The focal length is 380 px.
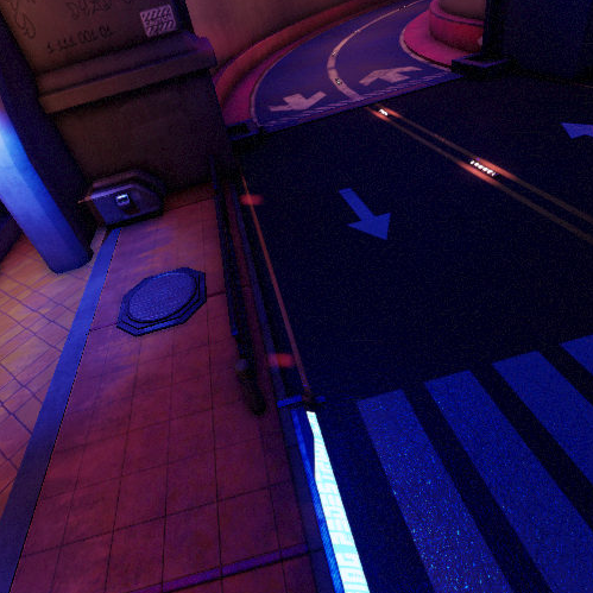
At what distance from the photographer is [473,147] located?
1155 centimetres

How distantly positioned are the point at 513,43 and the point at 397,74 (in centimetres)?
533

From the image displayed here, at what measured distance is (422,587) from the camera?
14.2 feet

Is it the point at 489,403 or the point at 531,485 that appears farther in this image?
the point at 489,403

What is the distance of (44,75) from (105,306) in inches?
296

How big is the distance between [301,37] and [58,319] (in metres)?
38.7

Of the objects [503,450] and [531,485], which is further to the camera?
[503,450]

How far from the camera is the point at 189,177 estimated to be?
12.8m

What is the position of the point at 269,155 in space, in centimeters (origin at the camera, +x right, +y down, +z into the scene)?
(-110, -554, 1435)

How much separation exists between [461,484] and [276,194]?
9074mm

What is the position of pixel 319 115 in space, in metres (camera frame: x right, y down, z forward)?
(0.96, -8.10, 16.53)

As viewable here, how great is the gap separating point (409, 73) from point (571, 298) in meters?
16.8

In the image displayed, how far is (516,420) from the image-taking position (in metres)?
5.46

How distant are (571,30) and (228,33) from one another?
21828 millimetres

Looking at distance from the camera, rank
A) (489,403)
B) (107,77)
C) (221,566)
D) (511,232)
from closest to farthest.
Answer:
(221,566), (489,403), (511,232), (107,77)

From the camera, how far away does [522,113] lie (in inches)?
501

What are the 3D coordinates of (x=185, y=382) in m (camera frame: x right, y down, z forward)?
(-1.94, 1.46, 6.57)

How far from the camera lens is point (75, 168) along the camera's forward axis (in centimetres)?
1136

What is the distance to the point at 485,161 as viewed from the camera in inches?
426

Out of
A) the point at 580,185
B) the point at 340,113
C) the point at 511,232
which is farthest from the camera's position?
the point at 340,113

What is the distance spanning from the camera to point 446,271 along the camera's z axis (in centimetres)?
780

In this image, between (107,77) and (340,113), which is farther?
(340,113)

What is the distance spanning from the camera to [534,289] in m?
7.08
